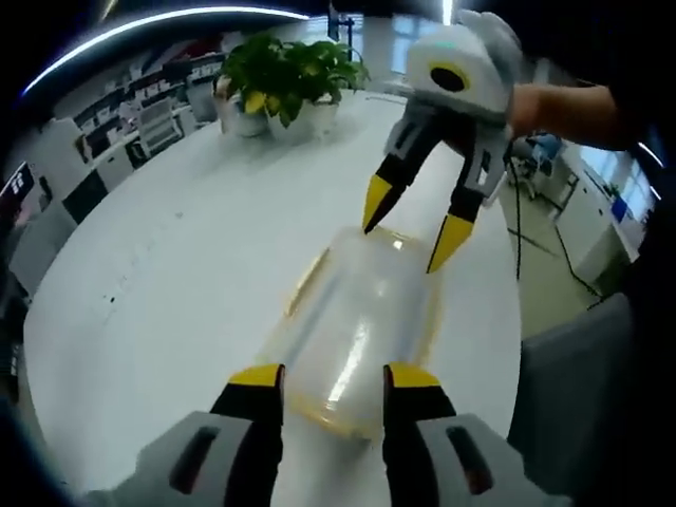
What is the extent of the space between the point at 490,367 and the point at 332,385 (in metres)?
0.185

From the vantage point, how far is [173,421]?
5.81 inches

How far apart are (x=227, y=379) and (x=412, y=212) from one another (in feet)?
1.172

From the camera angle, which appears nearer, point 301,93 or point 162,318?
point 162,318

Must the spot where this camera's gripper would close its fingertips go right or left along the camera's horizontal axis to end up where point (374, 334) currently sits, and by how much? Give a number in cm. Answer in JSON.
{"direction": "right", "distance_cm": 4.6}

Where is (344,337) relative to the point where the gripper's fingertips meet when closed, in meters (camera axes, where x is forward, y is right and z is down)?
(0.099, 0.015, 0.027)

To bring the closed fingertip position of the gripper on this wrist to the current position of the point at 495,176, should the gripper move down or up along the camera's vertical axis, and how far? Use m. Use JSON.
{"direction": "up", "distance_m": 0.111}

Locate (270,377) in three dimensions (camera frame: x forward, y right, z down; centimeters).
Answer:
(9.0, -2.9, 5.3)

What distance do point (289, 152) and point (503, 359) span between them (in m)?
0.588

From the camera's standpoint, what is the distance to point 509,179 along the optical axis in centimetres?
210.6

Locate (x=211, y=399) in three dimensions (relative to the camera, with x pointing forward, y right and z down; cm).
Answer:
(17.3, -12.5, 14.1)

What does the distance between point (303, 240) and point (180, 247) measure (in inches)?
8.25

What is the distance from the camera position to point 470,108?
0.107m

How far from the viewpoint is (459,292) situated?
257mm

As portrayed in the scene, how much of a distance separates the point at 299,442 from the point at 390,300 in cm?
18.2

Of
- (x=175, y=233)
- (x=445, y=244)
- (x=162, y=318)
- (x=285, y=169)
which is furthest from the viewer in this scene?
(x=285, y=169)

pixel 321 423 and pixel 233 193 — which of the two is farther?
pixel 233 193

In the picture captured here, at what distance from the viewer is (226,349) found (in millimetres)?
210

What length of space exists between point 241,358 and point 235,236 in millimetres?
187

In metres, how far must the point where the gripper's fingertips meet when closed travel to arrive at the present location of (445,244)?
0.106

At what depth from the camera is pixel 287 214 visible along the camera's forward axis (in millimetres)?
343

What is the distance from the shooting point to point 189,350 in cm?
20.4

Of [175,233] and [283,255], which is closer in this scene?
[283,255]

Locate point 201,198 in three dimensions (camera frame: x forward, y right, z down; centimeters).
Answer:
(38.8, -27.1, -13.3)

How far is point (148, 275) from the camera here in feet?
0.878

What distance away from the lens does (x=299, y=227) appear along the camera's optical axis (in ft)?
1.066

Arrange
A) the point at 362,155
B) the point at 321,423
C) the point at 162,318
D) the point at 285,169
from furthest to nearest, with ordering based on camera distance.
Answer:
the point at 362,155 > the point at 285,169 > the point at 162,318 > the point at 321,423
